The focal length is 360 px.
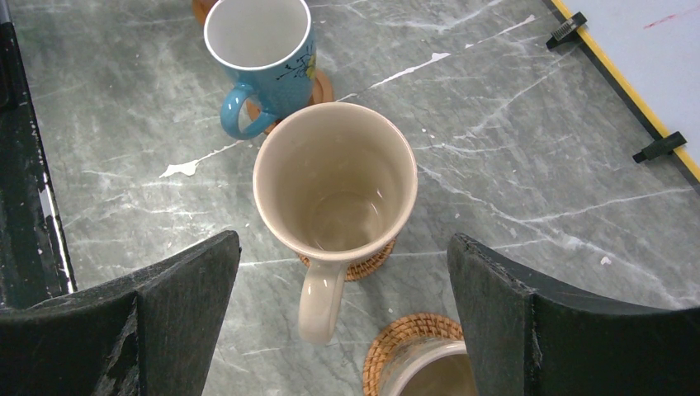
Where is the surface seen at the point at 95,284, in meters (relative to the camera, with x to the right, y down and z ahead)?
(-0.240, 0.081, 0.325)

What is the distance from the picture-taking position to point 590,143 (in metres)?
0.361

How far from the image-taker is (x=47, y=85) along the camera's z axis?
38.6 centimetres

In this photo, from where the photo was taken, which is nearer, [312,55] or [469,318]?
[469,318]

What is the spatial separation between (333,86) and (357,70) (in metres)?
0.032

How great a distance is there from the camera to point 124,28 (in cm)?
40.6

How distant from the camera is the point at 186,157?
36.0cm

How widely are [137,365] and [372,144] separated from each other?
0.179m

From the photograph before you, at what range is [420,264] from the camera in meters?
0.329

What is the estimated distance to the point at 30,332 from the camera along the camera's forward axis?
0.056 meters

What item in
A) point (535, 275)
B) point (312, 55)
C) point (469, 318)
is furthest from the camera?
point (312, 55)

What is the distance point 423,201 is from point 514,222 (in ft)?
0.288

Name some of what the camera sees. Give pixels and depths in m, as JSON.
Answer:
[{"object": "cream mug", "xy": [334, 178], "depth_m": 0.293}]

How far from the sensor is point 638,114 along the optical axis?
1.204 ft

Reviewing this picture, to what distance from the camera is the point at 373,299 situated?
320 mm

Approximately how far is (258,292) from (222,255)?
20.4cm

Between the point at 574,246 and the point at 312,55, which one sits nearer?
the point at 312,55

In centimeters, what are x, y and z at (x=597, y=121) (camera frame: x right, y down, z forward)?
(25.0, -7.8, 36.8)
